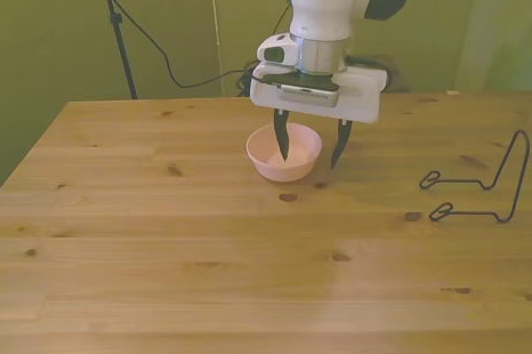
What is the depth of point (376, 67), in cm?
64.3
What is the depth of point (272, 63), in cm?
66.5
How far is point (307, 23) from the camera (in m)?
0.608
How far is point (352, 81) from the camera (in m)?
0.648
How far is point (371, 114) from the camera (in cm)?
66.1
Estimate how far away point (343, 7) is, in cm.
59.4
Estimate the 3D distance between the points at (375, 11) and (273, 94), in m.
0.194
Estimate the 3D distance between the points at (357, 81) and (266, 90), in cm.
14.0
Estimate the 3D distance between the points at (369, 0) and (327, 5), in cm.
10.5
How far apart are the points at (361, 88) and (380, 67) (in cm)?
3.9
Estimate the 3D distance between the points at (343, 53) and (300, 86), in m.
0.084
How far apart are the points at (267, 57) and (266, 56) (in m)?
0.002
